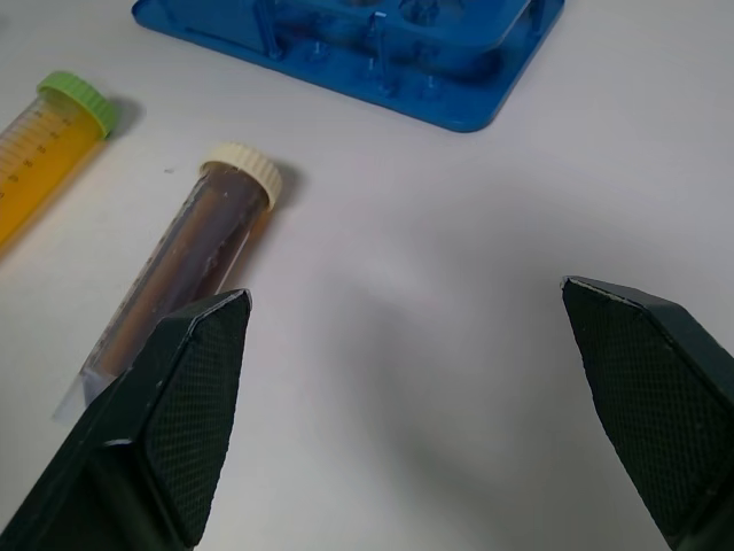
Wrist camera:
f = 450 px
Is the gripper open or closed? The gripper is open.
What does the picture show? Two capped plastic tubes, one with orange contents and one with dark brown contents, lie on a white surface near a blue plastic rack, with two black gripper fingers in the foreground.
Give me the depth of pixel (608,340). 8.3 cm
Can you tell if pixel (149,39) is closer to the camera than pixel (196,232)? No
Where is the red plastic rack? The plastic rack is blue, not red, and it is at the top of the photo.
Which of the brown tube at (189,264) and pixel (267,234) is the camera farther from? Pixel (267,234)
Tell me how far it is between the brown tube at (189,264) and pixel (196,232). 1.4 cm
